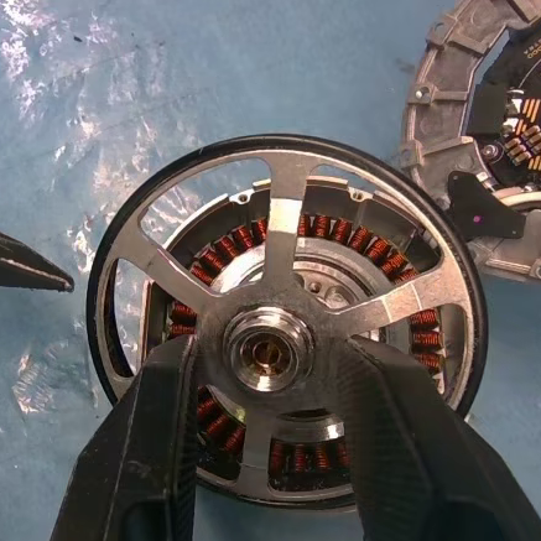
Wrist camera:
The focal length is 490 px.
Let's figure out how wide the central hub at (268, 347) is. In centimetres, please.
Looks like 1.7 centimetres.
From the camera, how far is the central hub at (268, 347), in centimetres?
Looks like 9.8 centimetres.
